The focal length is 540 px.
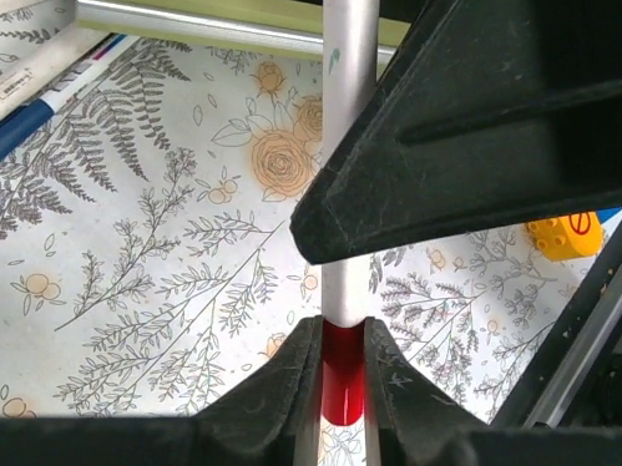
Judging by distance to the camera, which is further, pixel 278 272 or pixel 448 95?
pixel 278 272

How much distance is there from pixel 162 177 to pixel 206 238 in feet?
0.14

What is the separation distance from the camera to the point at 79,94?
30.3cm

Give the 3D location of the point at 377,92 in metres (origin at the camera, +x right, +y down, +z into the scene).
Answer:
(0.015, -0.031, 0.121)

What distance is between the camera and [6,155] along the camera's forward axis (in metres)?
0.28

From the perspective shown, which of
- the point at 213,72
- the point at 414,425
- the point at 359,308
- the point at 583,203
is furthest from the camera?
the point at 213,72

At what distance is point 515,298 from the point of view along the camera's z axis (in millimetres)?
400

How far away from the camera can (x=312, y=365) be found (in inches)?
4.13

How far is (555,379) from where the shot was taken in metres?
0.41

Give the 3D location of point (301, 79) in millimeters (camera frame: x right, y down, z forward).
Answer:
(-6, -101, 360)

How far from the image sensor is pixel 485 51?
0.379 feet

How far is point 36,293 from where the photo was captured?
0.28m

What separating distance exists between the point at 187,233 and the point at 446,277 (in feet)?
0.60

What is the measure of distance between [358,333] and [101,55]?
0.791 feet

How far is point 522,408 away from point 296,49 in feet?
0.99

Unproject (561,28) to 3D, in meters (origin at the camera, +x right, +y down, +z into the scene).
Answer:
(0.053, -0.044, 0.112)

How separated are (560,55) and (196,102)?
250mm

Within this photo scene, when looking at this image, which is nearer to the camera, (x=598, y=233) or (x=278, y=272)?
(x=278, y=272)

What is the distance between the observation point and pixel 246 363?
0.31 meters

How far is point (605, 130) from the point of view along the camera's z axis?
0.11 meters

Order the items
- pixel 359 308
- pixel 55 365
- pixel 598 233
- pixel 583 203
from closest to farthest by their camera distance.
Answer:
pixel 583 203
pixel 359 308
pixel 55 365
pixel 598 233

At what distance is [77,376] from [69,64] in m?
0.16
